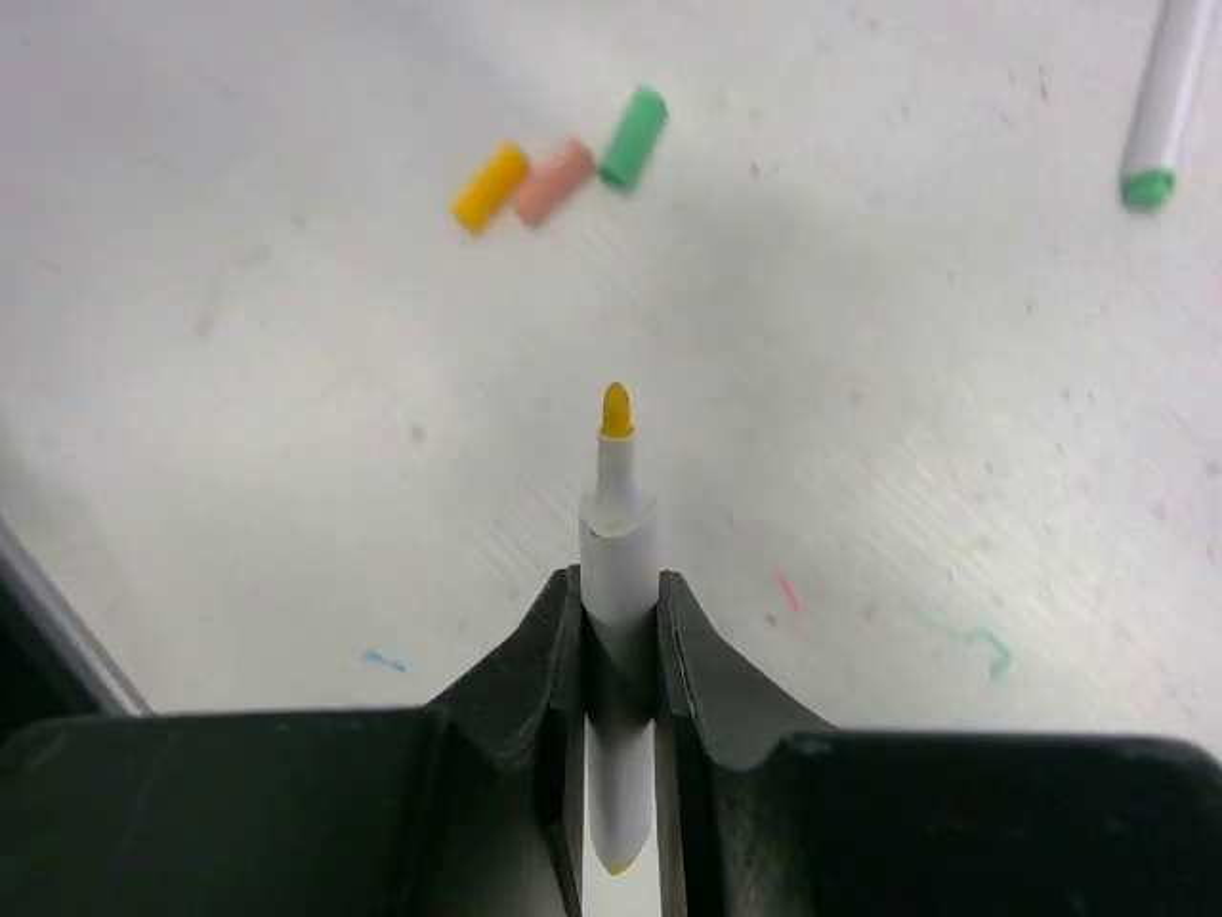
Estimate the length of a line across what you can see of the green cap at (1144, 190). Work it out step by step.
True span ≈ 1.5 cm
Edge pixels: (1121, 190), (1173, 190)
Span in pixels = 1173 - 1121 = 52 px
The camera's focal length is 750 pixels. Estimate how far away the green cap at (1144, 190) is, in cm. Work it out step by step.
Distance from the camera = focal length · true span / span in pixels = 750 · 1.5 / 52 = 21.6 cm
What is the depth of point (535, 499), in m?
0.250
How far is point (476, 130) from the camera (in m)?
0.261
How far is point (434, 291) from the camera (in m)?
0.260
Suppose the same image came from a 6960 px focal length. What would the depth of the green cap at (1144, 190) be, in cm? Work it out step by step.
Distance from the camera = focal length · true span / span in pixels = 6960 · 1.5 / 52 = 200.8 cm
